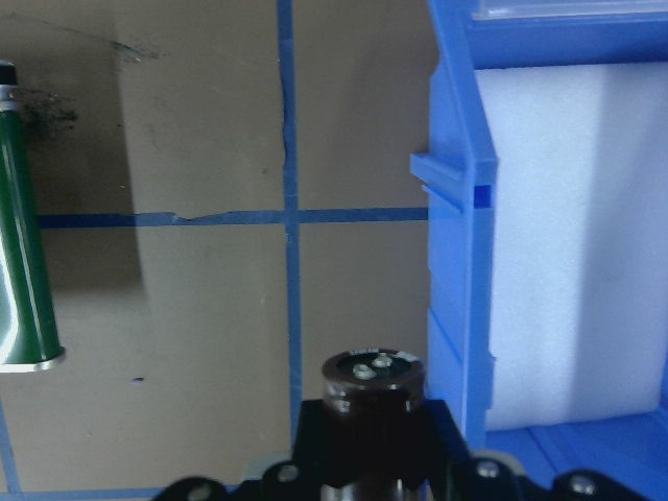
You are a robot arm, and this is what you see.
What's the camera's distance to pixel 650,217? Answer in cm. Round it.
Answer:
35 centimetres
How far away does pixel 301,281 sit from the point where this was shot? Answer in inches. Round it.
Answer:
14 inches
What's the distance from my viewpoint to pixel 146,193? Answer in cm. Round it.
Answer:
34 centimetres
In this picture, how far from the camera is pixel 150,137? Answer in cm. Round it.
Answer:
33 centimetres
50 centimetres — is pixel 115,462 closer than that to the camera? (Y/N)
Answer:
Y
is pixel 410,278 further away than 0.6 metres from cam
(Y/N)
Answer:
N
